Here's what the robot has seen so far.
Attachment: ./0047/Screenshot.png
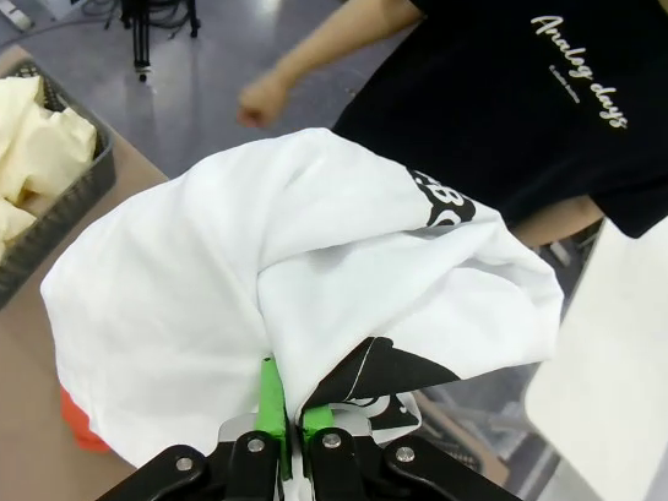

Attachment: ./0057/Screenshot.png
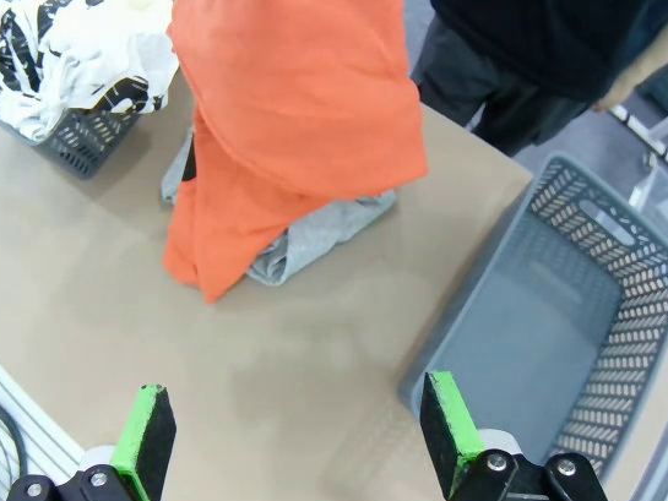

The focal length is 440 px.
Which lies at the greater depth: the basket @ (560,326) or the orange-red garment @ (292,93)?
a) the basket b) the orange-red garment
a)
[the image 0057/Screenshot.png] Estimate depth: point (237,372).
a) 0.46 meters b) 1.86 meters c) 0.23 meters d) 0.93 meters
a)
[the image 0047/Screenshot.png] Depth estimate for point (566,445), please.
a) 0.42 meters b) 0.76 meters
b)
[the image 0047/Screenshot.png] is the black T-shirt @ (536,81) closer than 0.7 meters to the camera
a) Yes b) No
a)
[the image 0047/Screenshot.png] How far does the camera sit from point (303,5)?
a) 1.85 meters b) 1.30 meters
a)
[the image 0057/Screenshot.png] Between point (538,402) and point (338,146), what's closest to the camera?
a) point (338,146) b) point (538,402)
a)
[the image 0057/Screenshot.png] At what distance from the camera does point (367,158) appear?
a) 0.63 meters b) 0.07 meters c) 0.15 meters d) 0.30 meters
d)
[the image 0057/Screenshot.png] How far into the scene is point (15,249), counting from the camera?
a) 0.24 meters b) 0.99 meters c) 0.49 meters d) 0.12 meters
c)
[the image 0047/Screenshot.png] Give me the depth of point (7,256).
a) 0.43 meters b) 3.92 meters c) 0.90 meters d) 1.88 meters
a)
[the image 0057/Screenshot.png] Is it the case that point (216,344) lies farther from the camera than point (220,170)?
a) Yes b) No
a)
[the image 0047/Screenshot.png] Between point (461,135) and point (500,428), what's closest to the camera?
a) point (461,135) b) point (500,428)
a)
